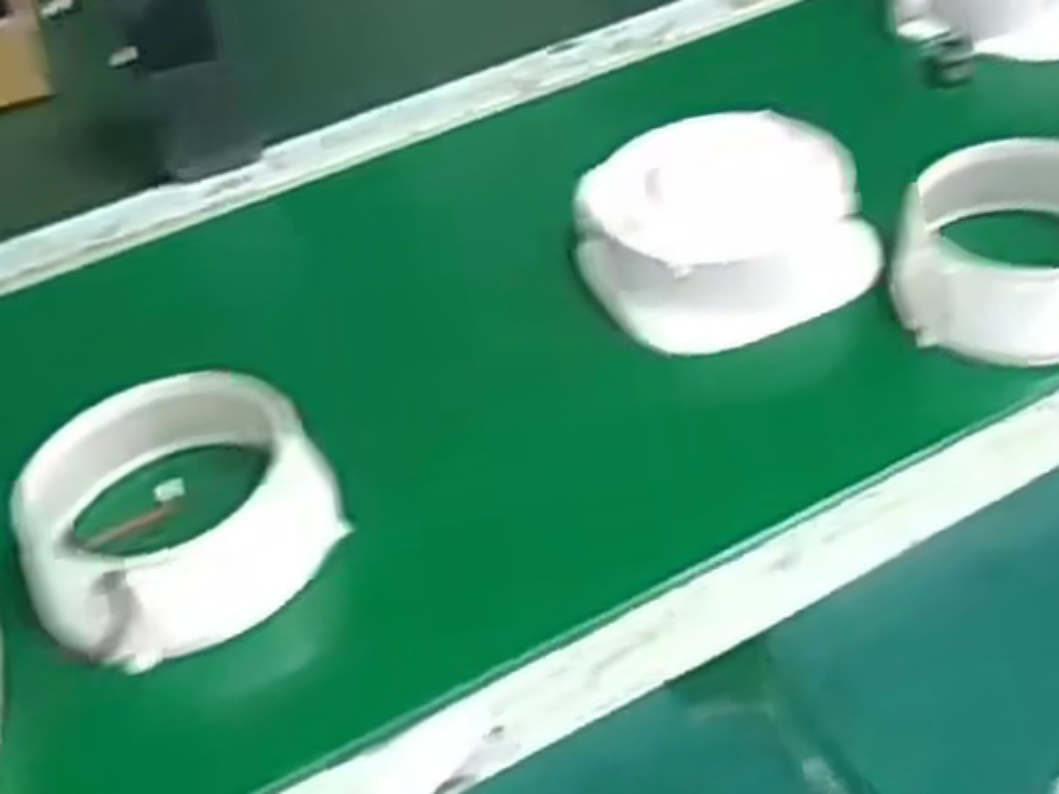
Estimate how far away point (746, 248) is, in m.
0.741
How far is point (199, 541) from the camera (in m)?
0.617
